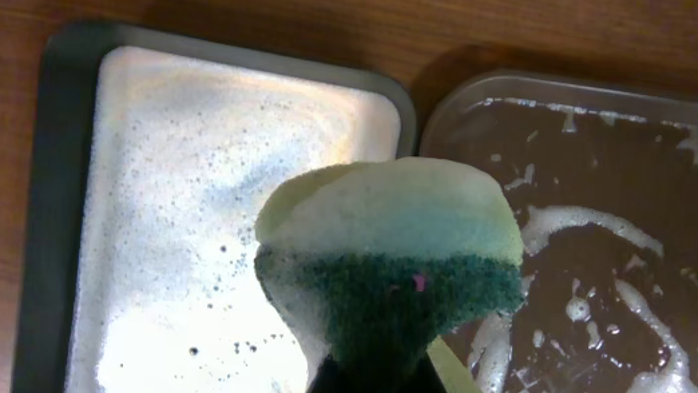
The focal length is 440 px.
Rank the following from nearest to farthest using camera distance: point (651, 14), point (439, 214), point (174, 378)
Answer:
1. point (439, 214)
2. point (651, 14)
3. point (174, 378)

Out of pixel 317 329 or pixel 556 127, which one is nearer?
pixel 317 329

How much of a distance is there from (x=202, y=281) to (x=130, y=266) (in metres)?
0.04

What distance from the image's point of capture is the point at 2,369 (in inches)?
11.60

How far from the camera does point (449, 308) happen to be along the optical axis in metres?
0.07

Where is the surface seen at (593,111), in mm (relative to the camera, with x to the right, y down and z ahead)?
(140, -49, 238)

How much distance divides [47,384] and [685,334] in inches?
15.17

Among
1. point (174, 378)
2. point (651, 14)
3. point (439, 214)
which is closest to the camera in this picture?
point (439, 214)

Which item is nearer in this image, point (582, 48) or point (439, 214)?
point (439, 214)

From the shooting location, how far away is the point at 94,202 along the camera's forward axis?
268 millimetres

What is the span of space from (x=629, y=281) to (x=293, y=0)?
258mm

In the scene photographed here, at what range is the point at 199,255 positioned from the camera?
10.51 inches

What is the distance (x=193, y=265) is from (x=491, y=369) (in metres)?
0.19

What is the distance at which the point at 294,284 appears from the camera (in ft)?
0.26

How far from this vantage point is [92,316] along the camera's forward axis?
27.8 centimetres

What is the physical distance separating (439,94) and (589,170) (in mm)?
98

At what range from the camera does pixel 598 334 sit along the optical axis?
25.4 cm

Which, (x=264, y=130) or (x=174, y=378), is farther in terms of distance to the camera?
(x=174, y=378)

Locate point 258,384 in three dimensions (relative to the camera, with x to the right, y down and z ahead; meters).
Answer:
(-0.056, 0.117, 0.275)

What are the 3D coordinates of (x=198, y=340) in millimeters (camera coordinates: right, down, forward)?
(-92, 89, 275)

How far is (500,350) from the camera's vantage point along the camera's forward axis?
26.1cm

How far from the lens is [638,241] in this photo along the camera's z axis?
9.64 inches
